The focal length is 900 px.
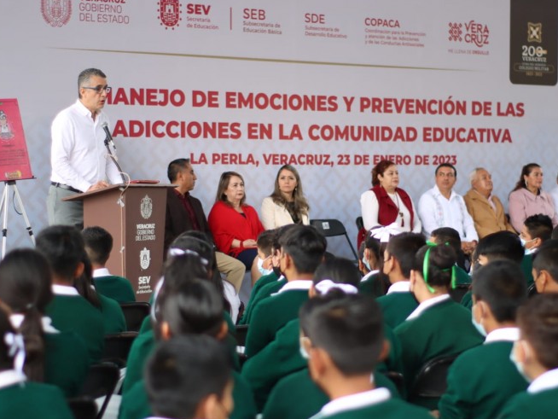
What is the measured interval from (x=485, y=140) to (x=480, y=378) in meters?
6.77

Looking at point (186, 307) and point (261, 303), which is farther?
point (261, 303)

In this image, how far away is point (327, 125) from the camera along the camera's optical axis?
820 centimetres

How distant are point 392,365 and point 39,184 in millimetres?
4659

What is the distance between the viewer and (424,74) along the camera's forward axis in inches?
338

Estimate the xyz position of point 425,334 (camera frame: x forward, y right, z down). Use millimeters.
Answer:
(3098, 506, 431)

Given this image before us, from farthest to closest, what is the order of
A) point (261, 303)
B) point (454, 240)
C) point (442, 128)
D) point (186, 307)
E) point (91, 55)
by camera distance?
point (442, 128), point (91, 55), point (454, 240), point (261, 303), point (186, 307)

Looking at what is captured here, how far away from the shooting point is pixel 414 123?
8591 millimetres

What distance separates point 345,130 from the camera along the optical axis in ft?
27.2

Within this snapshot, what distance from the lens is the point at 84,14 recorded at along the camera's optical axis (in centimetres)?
716

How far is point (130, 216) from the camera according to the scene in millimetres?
5972

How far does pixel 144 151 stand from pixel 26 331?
201 inches

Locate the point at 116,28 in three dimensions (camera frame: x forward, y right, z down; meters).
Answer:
(7.28, -1.30, -1.45)

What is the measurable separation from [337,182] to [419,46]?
1548mm

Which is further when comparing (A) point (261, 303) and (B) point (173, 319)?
(A) point (261, 303)

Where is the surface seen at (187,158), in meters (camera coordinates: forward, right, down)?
(7.60, -0.77, -0.43)

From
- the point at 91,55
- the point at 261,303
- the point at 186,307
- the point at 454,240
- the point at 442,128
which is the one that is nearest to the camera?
the point at 186,307

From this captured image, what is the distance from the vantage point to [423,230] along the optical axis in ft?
27.4

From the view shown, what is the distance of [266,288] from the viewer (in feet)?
14.0

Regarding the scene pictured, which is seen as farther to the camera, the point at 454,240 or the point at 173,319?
the point at 454,240

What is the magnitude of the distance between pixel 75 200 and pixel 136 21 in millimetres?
1677

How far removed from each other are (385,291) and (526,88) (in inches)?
212

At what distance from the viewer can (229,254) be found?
7473 millimetres
